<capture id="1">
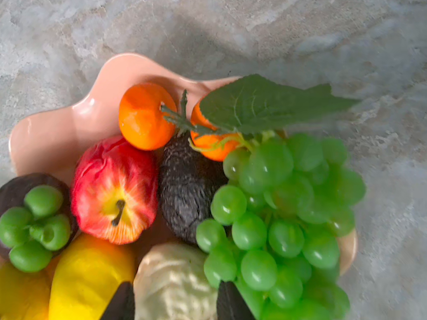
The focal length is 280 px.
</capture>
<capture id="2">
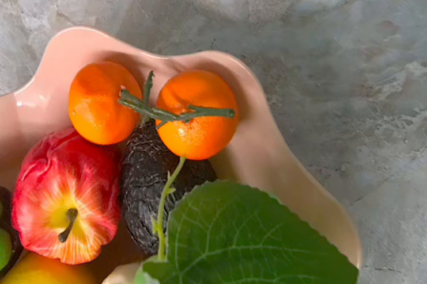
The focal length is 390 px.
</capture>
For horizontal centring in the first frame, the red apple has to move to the right.
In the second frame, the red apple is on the left.
